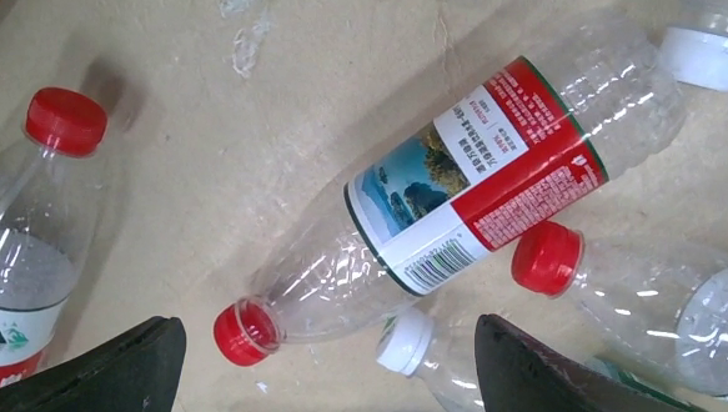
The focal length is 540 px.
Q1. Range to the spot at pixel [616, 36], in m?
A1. Close to 0.21 m.

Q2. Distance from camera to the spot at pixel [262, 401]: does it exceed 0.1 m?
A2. Yes

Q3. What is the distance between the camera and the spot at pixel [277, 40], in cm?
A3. About 26 cm from the camera.

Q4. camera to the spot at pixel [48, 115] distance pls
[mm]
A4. Depth: 234 mm.

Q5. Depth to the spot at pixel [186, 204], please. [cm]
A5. 29 cm or so.

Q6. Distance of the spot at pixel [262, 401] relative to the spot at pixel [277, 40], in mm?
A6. ~211 mm

